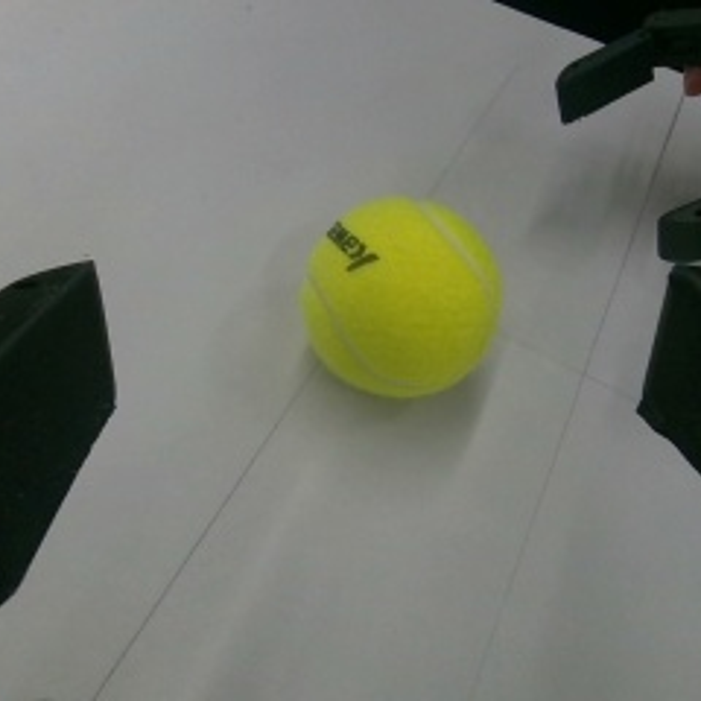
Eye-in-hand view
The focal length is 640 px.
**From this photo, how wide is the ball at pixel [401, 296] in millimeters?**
61 mm.

